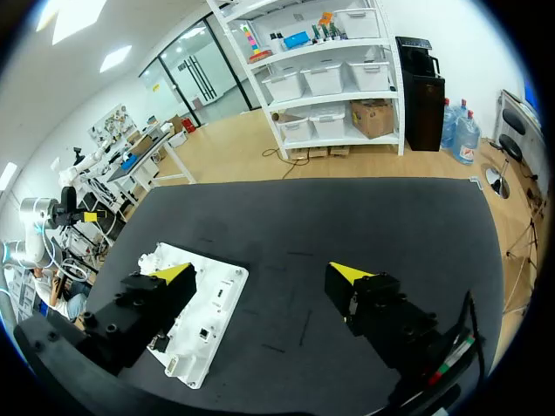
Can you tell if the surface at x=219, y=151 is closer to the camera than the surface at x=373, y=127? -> No.
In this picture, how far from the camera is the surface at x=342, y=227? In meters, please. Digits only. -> 0.30
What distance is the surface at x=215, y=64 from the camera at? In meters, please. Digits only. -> 2.33
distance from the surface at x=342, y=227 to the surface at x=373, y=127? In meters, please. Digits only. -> 1.29
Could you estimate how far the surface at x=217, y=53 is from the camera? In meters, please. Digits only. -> 2.16
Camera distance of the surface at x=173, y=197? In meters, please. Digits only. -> 0.58
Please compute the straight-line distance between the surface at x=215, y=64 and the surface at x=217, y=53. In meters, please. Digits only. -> 0.22
